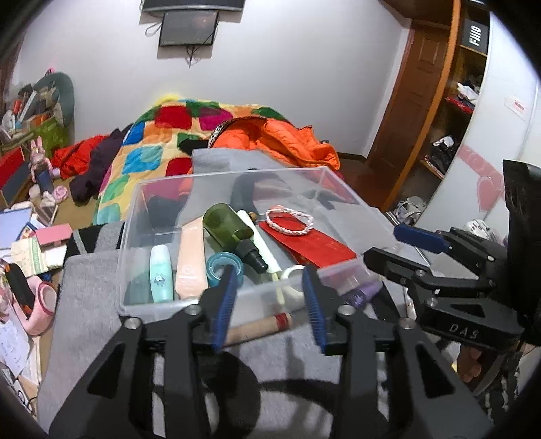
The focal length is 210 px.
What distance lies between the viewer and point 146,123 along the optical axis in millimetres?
609

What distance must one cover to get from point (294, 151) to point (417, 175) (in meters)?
1.284

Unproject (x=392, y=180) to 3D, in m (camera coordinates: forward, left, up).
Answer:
(1.933, -1.304, 0.406)

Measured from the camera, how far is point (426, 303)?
3.17 inches

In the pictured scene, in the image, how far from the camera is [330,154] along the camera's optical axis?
1.993 ft

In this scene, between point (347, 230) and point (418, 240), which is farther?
point (347, 230)

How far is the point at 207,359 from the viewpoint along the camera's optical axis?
0.141 metres

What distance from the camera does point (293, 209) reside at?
291 millimetres

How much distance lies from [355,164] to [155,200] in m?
2.441

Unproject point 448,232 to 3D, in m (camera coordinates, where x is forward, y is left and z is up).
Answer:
(0.143, -0.169, -0.014)

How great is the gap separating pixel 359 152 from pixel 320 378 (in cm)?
262.8

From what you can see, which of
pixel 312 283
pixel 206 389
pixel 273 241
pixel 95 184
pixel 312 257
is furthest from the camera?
pixel 95 184

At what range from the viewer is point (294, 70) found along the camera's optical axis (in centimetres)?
143.3

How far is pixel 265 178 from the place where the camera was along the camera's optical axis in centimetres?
26.3

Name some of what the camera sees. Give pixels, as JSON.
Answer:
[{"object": "black box", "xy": [475, 32]}]

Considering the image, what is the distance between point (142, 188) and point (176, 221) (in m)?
0.064

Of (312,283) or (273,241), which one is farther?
(273,241)

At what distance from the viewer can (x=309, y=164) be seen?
19.29 inches
